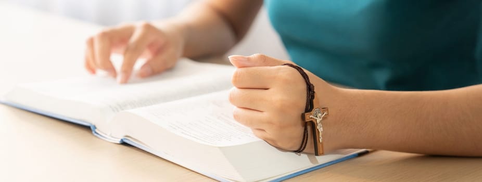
distance camera the crucifix pendant seen at (316, 125)
Answer:
79.4 cm
Checking: how far is the brown cord bracelet seen at (312, 116) from my camera right now?
Answer:
79.0 cm
Which object has the greater depth, pixel (95, 106) or pixel (113, 40)?
Answer:
Pixel (113, 40)
